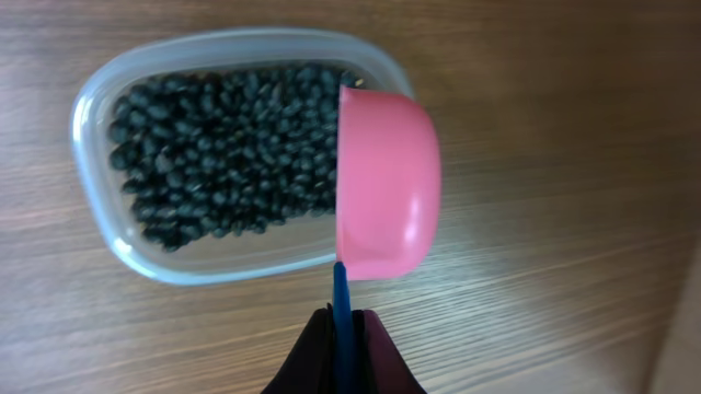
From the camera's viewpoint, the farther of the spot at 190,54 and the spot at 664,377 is the spot at 664,377.
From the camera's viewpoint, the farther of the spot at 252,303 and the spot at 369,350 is the spot at 252,303.
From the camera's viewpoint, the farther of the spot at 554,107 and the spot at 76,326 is the spot at 554,107.
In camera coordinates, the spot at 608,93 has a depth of 308 millimetres.
